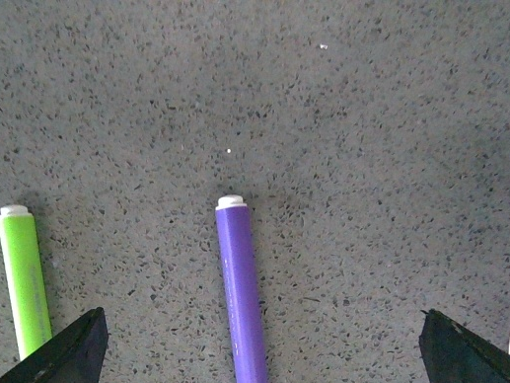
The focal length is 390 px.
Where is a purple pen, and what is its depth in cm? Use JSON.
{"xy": [232, 211], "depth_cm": 18.1}
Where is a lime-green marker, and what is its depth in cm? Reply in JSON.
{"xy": [18, 227], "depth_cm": 17.9}
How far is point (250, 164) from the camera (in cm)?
19.4
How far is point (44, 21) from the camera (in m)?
0.193
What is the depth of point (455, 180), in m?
0.197
